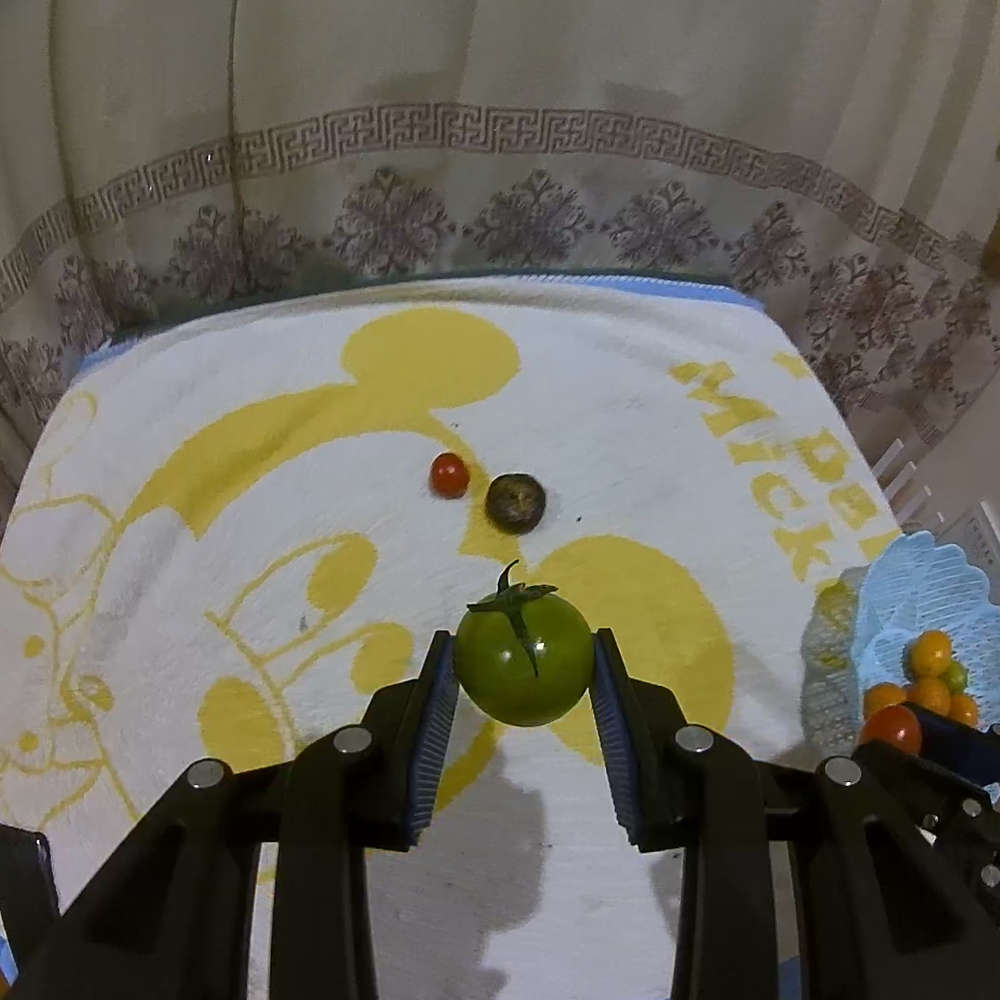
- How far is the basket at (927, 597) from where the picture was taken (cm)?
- I'd say 29.8 cm.
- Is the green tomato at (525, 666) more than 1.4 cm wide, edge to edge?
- Yep
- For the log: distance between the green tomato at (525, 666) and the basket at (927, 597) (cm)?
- Best guess: 37.8 cm.
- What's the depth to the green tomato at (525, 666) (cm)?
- 10.4 cm.
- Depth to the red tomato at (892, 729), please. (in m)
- The camera is 0.122 m from the red tomato at (892, 729).
